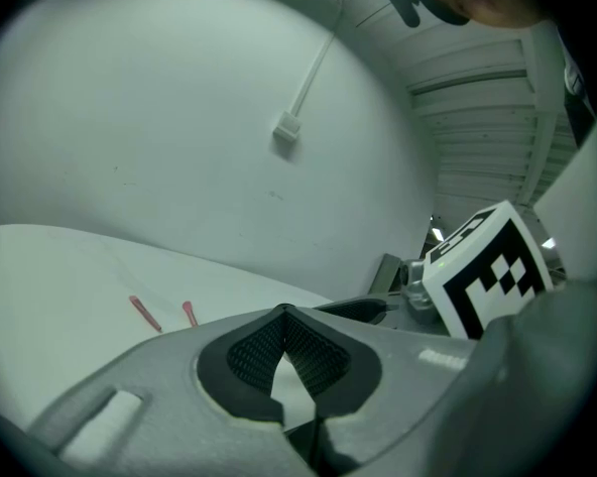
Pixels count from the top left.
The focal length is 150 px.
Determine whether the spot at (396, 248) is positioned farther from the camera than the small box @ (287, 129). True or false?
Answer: true
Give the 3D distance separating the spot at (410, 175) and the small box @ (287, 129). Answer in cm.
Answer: ~119.5 cm
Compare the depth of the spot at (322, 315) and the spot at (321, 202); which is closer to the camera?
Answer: the spot at (322, 315)
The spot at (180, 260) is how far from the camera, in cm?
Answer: ~41.0 cm
